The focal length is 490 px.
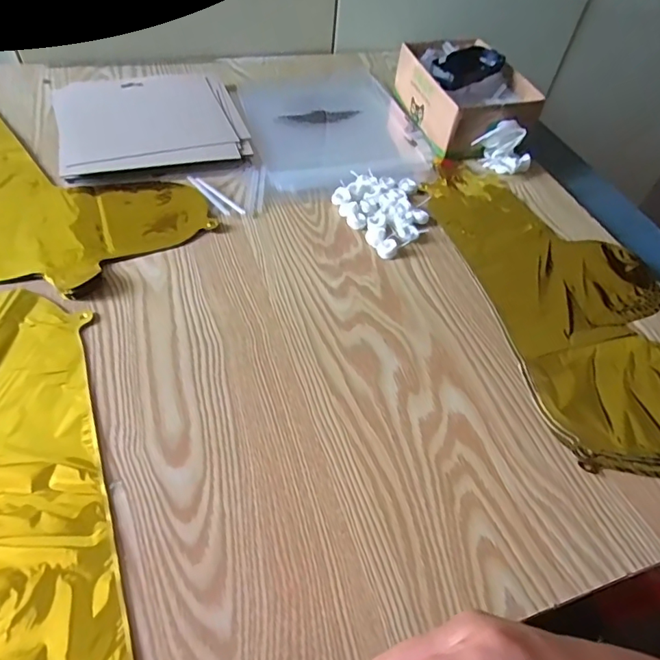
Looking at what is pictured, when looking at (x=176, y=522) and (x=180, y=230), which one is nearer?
(x=176, y=522)

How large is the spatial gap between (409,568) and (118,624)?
0.587ft

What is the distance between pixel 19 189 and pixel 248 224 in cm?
25.2

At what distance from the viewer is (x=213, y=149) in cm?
59.0

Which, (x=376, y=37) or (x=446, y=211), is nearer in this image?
(x=446, y=211)

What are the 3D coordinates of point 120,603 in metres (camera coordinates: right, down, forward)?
(-0.126, 0.164, 0.294)

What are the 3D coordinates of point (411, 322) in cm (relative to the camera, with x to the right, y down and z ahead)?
(7.6, -0.7, 45.9)

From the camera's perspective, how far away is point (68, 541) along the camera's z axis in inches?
12.33

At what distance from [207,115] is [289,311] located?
33.2cm

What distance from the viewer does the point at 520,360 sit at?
437 millimetres

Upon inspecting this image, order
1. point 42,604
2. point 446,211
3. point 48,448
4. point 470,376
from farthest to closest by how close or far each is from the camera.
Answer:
point 446,211
point 470,376
point 48,448
point 42,604

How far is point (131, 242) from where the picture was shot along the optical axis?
493 millimetres

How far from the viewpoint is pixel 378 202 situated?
1.822 feet

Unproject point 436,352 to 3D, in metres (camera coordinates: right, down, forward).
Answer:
(0.095, 0.020, 0.440)

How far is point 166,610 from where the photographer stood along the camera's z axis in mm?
295

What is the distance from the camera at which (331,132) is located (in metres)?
0.659

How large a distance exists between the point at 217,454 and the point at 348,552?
11.6cm

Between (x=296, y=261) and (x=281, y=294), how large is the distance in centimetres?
4.7

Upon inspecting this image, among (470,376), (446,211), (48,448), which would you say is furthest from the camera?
(446,211)

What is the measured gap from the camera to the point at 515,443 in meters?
0.387

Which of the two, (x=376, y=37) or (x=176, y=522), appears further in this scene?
(x=376, y=37)

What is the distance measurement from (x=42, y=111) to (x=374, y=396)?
1.882ft

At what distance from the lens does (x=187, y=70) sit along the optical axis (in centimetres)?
71.5
